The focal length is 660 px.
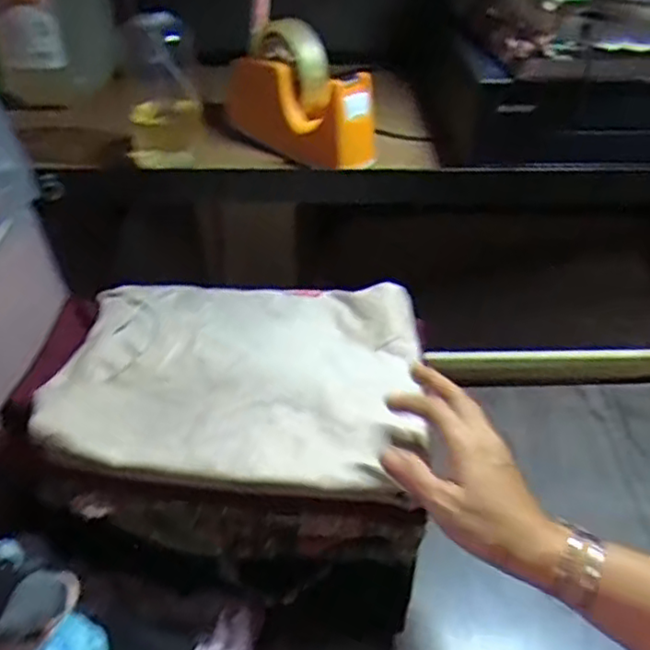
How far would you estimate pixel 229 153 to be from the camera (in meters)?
0.710

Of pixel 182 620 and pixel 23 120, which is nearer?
pixel 182 620

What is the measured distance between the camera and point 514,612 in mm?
593

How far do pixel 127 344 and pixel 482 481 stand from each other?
314 mm

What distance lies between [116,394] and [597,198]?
1.673 feet

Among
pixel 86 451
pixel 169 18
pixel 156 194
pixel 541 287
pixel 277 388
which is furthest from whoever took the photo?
pixel 541 287

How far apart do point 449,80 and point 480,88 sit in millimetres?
75

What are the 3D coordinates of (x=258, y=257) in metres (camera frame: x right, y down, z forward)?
(-0.086, -0.087, 0.855)

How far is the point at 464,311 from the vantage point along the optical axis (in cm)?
94.1

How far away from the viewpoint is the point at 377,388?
58.4 cm

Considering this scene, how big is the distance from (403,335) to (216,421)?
214mm

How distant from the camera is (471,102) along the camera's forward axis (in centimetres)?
64.0

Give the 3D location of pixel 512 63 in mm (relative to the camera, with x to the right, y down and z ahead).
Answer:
(165, -229, 582)

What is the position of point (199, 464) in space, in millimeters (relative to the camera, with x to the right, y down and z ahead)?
(-93, 104, 493)

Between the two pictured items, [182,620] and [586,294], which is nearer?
[182,620]

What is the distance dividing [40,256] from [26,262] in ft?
0.053

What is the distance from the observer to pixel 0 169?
591 millimetres

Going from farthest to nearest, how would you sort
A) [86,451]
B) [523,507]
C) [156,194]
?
[156,194]
[86,451]
[523,507]

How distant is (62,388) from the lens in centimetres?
51.4

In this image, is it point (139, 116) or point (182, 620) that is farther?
point (139, 116)

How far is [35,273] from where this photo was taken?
64.5cm

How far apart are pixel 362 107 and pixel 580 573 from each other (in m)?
0.447

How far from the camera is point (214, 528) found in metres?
0.525
